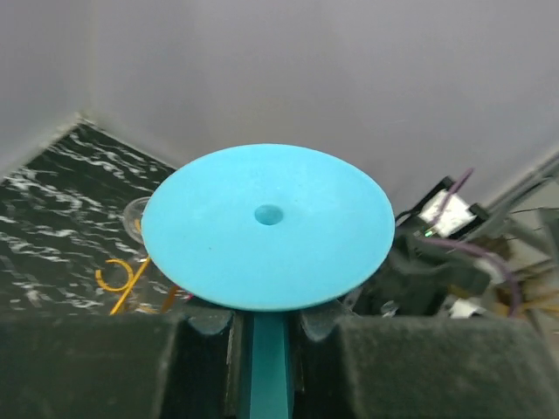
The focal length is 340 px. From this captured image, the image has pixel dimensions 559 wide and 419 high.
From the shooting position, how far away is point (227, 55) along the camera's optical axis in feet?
2.46

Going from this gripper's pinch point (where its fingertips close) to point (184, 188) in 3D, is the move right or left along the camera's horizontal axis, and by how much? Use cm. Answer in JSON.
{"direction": "left", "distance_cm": 2.8}

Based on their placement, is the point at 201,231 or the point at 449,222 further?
the point at 449,222

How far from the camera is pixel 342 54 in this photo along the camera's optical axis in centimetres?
68.0

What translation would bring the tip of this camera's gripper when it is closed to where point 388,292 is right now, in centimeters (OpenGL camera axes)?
(10.1, -5.1, -14.4)

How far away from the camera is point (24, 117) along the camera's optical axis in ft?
2.41

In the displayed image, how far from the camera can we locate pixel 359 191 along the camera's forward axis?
0.369 ft

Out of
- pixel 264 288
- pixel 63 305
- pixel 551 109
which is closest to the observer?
pixel 264 288

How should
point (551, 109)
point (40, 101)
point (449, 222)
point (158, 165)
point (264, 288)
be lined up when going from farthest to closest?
point (158, 165), point (40, 101), point (551, 109), point (449, 222), point (264, 288)

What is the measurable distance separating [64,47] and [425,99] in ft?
2.58

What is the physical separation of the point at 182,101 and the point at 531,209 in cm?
83.1

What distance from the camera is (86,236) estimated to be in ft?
2.33

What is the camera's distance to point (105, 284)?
0.66 metres

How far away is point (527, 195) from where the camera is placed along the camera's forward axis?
0.73 m

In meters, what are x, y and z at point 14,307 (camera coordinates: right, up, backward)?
(-0.441, -0.164, -0.576)

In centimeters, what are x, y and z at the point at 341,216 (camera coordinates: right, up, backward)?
(2.1, -0.1, -10.5)

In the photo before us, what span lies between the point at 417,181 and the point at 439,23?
1.143 feet

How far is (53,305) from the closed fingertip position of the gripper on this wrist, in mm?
615

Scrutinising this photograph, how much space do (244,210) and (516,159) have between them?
32.63 inches

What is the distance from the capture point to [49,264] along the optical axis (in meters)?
0.65

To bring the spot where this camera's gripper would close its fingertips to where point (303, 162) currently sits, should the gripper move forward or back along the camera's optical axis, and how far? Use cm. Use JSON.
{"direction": "back", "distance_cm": 2.4}

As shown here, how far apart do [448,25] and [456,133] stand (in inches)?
8.76

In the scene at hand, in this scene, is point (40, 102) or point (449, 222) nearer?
point (449, 222)

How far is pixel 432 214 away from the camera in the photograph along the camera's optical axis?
52.8cm

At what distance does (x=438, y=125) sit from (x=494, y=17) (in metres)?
0.21

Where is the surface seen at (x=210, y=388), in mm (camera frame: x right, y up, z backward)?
(-10, -29, -57)

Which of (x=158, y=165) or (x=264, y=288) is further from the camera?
(x=158, y=165)
